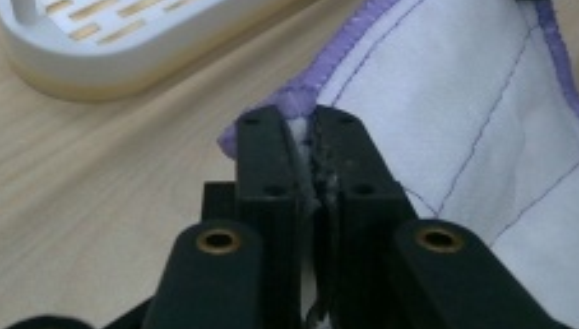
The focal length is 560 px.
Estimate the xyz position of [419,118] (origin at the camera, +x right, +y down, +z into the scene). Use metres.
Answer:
(0.028, -0.010, 0.124)

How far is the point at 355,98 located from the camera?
0.120 meters

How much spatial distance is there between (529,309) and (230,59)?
0.583 feet

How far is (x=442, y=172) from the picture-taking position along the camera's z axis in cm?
12.3

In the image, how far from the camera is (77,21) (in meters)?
0.200

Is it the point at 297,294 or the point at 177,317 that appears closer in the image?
the point at 177,317

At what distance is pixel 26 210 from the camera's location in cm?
16.8

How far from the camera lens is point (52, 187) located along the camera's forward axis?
174 mm

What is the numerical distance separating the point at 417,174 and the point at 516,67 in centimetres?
6.1

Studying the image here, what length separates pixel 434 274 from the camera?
0.213ft

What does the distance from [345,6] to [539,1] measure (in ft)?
0.340

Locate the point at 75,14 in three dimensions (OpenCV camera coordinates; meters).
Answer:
(-0.082, -0.057, 0.202)

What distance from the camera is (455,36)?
0.465 feet

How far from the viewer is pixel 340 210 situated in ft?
0.258

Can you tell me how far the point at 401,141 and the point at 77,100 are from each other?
0.126 meters

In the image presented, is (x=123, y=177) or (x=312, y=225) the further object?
(x=123, y=177)

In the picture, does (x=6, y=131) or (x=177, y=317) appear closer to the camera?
(x=177, y=317)

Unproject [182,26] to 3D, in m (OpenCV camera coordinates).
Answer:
(-0.039, -0.050, 0.196)

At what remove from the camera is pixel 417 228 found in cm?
7.4

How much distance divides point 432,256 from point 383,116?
0.056 m

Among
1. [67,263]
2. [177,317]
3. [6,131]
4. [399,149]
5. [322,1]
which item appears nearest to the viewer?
[177,317]

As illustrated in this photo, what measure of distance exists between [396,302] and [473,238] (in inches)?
0.50

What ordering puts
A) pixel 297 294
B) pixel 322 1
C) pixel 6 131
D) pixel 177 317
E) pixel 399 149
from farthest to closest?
pixel 322 1
pixel 6 131
pixel 399 149
pixel 297 294
pixel 177 317
